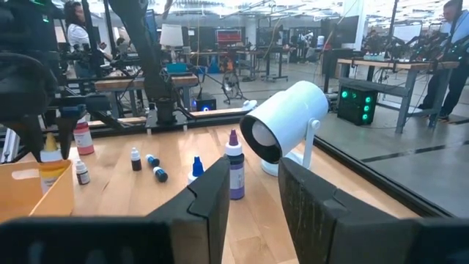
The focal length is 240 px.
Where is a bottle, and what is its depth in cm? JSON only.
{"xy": [233, 149], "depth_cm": 37.4}
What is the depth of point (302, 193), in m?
0.08
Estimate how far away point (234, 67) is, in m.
3.99
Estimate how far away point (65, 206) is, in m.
0.33
